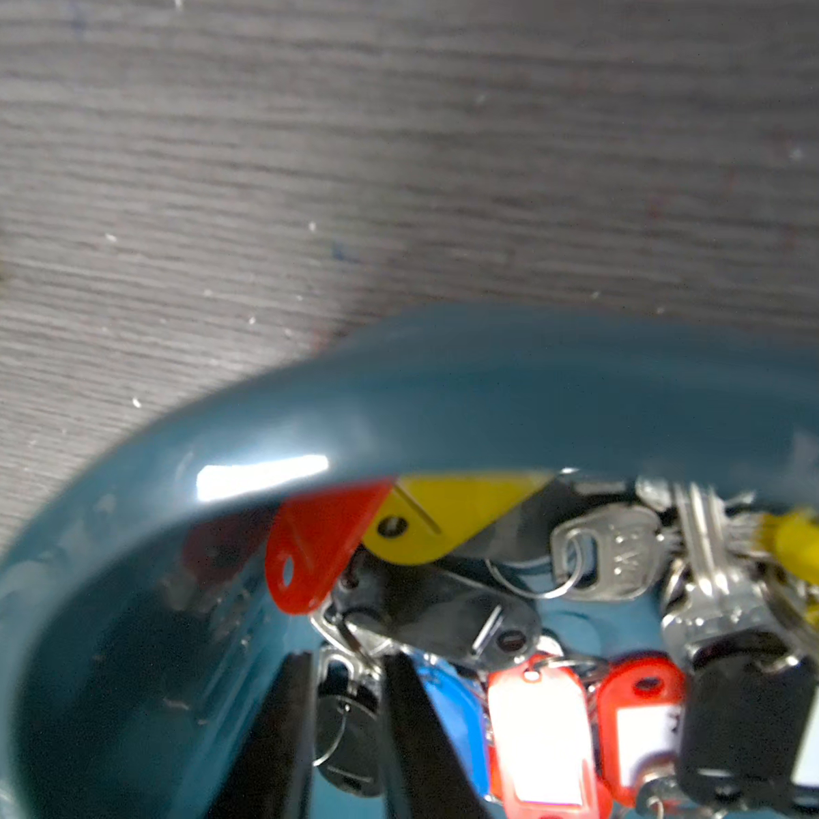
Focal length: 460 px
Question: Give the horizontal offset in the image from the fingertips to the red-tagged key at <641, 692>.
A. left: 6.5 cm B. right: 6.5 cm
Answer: B. right: 6.5 cm

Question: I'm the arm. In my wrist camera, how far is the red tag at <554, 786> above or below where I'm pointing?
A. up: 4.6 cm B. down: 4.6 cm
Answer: B. down: 4.6 cm

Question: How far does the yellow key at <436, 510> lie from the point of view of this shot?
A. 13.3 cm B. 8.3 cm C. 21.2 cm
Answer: B. 8.3 cm

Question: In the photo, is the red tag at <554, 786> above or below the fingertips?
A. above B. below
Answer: B. below

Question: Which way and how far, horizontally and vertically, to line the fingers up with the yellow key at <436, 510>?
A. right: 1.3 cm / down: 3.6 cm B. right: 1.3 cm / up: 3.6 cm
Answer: B. right: 1.3 cm / up: 3.6 cm

